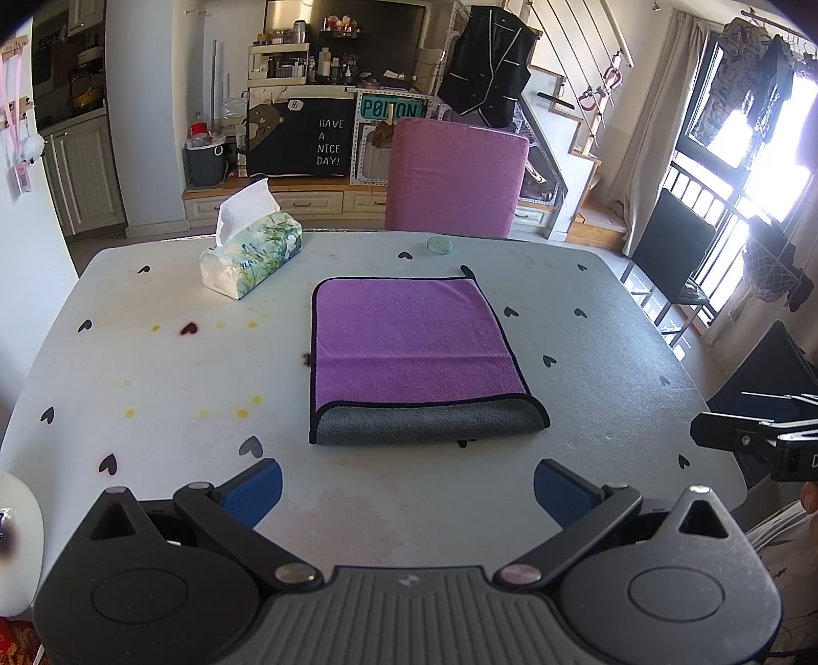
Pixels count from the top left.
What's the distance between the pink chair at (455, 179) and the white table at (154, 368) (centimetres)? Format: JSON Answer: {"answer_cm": 180.8}
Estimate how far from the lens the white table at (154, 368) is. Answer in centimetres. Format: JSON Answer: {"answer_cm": 44.0}
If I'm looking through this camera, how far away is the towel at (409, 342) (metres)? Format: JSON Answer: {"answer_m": 0.538}
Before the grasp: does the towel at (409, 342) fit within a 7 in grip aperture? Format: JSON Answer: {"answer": false}
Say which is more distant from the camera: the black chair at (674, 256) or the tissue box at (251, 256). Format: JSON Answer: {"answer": "black chair"}
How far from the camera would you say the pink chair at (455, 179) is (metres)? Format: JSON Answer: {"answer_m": 1.817}
